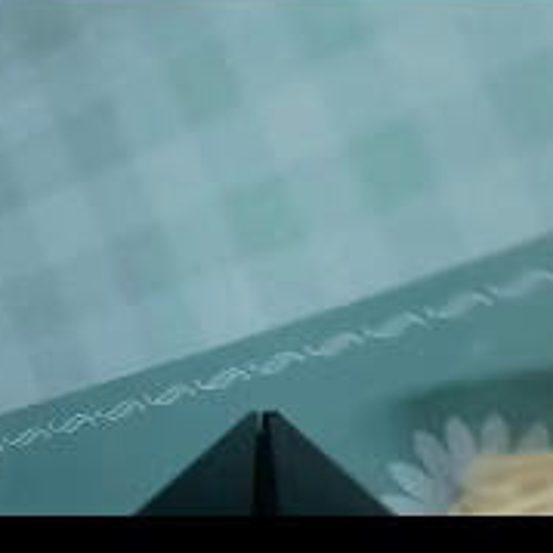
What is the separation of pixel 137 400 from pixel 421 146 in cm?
23.2

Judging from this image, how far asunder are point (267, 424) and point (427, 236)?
23.8 cm

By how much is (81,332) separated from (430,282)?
22.1 centimetres

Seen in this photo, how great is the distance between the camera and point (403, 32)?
39.4 cm

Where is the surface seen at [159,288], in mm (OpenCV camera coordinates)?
(-73, 8, 438)

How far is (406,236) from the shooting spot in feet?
1.313

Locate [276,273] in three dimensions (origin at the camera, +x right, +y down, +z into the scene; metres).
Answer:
(0.000, -0.002, 0.418)

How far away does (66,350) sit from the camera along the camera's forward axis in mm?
457

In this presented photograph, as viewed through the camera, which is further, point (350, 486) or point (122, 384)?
point (122, 384)

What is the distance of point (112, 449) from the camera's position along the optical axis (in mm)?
452

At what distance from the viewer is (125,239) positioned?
1.449 ft

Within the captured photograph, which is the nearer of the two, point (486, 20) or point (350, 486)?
point (350, 486)

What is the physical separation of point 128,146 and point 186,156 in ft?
0.128

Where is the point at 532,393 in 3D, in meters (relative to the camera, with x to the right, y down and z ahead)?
(0.139, 0.064, 0.387)

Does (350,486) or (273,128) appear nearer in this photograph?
(350,486)

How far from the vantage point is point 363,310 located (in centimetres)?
40.6

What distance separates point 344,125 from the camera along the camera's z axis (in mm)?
405

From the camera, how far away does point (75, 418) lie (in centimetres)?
45.8

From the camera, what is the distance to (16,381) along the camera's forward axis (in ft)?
1.534

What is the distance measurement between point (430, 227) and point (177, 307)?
6.26 inches

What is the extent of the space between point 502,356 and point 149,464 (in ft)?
0.740
